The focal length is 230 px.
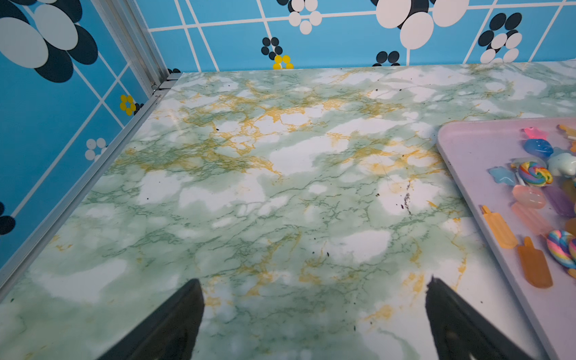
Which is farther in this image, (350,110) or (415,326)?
(350,110)

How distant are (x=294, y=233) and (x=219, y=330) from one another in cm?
8.1

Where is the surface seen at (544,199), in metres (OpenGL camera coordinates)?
(0.233, -0.018, -0.187)

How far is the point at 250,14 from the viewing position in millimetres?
366

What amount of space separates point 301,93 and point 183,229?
0.758ft

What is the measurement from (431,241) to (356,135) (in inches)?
5.29

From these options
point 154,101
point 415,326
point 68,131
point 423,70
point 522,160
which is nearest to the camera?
point 415,326

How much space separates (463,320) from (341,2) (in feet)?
1.358

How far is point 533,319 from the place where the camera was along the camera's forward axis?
0.139m

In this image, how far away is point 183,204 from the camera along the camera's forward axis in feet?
0.771

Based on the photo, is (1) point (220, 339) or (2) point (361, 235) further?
(2) point (361, 235)

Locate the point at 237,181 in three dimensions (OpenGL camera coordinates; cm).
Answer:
(-5.1, 0.0, -24.6)

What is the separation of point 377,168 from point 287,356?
0.560 feet

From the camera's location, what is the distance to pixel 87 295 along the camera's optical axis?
194 millimetres

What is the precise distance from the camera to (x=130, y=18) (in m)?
0.371

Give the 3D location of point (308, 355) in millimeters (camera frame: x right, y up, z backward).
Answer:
(14, -104, -153)

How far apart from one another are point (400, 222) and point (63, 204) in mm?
368

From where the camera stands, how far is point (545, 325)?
14.1 cm

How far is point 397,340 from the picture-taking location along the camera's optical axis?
0.150 meters

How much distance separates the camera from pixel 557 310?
0.473 feet

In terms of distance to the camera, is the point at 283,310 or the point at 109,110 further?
the point at 109,110

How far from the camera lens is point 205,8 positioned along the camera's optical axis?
36.6cm

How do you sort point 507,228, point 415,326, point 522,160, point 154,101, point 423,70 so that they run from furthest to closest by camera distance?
1. point 154,101
2. point 423,70
3. point 522,160
4. point 507,228
5. point 415,326
